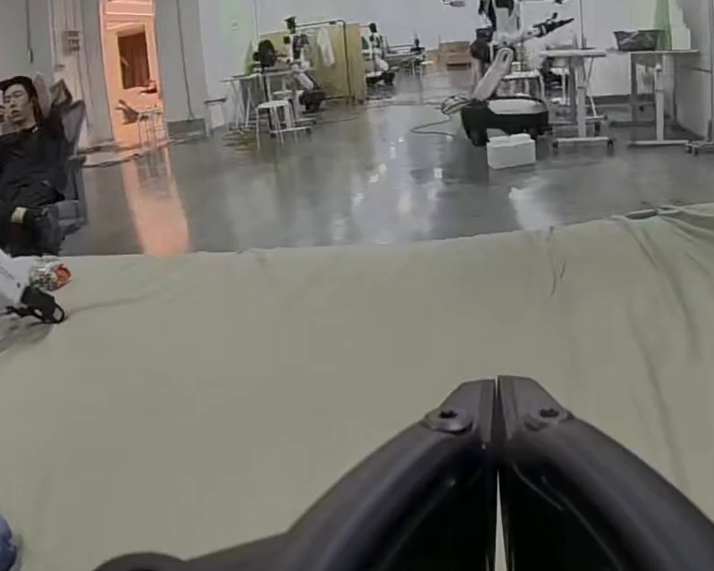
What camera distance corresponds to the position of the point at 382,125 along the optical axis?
5.30m

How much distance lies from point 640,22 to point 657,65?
0.43 metres

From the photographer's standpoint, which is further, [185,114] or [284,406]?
[185,114]

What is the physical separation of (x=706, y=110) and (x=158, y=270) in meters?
3.49

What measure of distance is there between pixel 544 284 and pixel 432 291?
17.2 cm

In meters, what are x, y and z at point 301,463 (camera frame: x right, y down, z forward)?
(-0.062, 0.177, 0.501)

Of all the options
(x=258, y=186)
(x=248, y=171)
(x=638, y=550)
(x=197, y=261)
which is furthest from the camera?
(x=248, y=171)

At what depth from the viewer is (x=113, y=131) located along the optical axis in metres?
6.54

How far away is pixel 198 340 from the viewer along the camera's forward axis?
0.76 metres

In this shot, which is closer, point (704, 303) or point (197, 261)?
point (704, 303)

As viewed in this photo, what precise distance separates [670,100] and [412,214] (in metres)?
2.65

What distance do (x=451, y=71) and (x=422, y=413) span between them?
21.753 ft

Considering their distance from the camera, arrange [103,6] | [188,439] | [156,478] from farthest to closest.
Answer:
1. [103,6]
2. [188,439]
3. [156,478]

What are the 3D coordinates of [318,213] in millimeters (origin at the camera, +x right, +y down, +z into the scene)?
(-234, -422, 3050)

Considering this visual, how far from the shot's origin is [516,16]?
11.120 feet

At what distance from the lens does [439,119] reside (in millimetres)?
5138

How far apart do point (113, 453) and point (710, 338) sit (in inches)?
27.58

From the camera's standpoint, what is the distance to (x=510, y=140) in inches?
126.60

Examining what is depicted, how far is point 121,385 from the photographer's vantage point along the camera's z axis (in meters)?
0.67

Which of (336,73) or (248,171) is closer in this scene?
(248,171)

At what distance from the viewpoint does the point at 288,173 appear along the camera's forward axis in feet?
13.36

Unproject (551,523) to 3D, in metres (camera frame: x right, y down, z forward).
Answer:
(0.030, 0.042, 0.078)

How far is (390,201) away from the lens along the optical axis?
3.01 m
